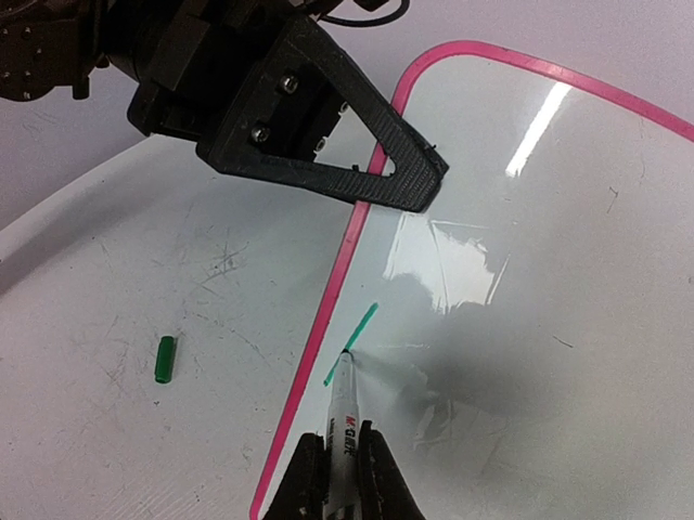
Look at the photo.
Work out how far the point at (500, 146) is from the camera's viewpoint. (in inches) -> 4 inches
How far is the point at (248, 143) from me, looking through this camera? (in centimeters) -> 13 centimeters
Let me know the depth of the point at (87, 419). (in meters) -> 0.25 meters
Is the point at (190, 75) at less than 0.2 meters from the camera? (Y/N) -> Y
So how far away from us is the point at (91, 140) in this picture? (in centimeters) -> 50 centimeters
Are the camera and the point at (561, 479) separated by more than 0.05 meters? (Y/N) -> Y
